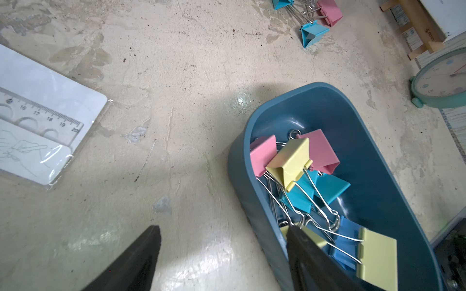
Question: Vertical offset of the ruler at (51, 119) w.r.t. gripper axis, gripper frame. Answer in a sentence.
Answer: Shift 0.044 metres up to line up.

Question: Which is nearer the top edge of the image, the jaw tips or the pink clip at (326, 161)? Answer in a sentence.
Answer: The pink clip at (326, 161) is nearer the top of the image than the jaw tips.

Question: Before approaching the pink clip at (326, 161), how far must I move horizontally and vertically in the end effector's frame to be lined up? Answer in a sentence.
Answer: You'd move 0.118 metres right and 0.020 metres down.

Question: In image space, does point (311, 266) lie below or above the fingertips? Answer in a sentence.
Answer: In the photo, point (311, 266) is below the fingertips.

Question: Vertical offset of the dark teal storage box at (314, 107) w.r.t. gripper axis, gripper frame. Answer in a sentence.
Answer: Shift 0.031 metres up to line up.

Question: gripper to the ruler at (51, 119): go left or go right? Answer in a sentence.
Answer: That's left.

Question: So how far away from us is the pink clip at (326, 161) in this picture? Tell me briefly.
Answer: Depth: 0.197 metres.

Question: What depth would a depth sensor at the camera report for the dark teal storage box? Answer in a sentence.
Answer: It's about 0.206 metres away.

